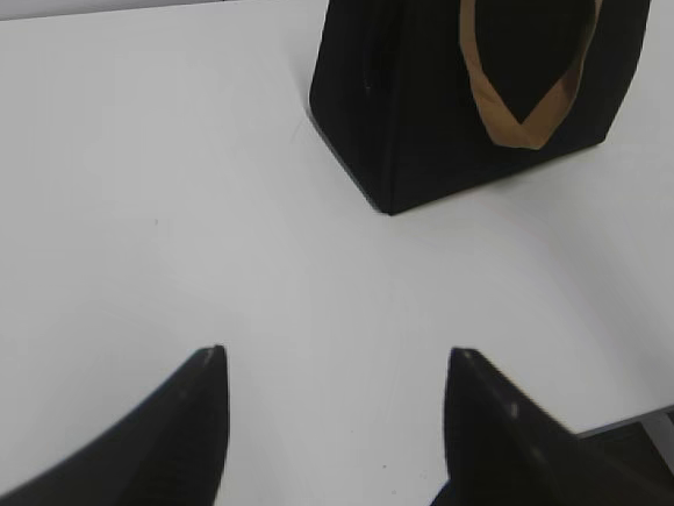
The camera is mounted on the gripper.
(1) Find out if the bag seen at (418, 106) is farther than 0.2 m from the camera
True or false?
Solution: true
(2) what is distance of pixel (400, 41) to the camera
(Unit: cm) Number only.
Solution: 38.6
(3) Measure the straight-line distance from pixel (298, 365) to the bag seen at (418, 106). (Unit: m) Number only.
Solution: 0.202
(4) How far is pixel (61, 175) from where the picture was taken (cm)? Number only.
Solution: 47.4
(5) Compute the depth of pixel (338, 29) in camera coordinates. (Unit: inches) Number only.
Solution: 17.7
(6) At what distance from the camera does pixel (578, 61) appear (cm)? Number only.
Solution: 44.6
